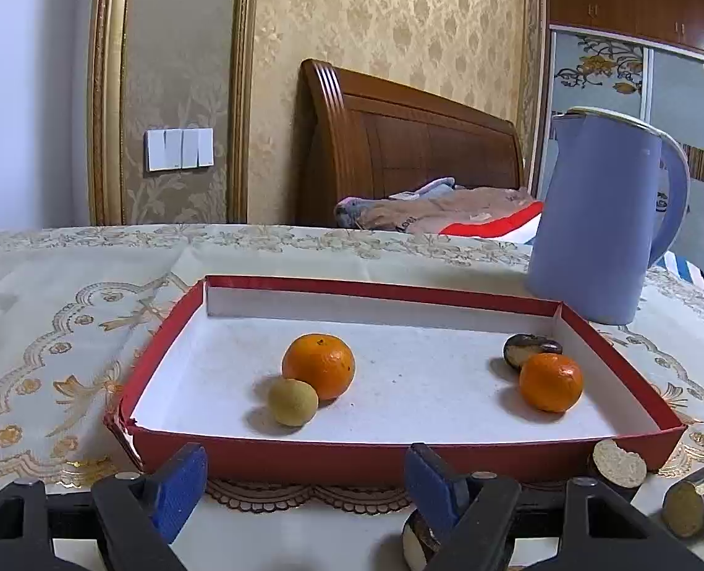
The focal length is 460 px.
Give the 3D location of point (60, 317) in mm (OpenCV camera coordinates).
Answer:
(-244, 21, 334)

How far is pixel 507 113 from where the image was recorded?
252.3cm

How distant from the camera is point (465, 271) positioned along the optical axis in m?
0.562

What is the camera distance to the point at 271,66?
1.126m

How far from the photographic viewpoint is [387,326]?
375 millimetres

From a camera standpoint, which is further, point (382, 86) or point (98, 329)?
point (382, 86)

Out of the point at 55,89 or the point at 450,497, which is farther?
the point at 55,89

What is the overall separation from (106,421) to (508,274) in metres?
0.510

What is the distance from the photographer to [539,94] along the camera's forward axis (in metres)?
2.866

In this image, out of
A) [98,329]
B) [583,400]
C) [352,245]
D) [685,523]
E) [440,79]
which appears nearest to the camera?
[685,523]

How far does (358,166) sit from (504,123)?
1473 mm

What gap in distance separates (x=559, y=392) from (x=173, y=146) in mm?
903

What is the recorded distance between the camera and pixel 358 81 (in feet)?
4.397

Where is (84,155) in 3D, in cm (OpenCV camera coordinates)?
(-50.8, -27.0, 77.0)

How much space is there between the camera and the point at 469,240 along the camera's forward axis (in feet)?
2.364

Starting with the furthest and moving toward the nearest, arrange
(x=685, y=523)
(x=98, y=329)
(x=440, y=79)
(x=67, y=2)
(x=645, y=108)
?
(x=645, y=108) → (x=440, y=79) → (x=67, y=2) → (x=98, y=329) → (x=685, y=523)

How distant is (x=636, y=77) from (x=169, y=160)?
137.34 inches

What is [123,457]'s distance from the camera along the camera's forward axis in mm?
198

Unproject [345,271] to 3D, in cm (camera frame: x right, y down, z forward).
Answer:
(-0.7, -1.5, 50.3)

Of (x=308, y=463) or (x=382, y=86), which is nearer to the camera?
(x=308, y=463)

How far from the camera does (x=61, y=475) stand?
0.174 metres

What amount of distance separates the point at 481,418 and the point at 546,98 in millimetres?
3776

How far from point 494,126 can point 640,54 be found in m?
1.853
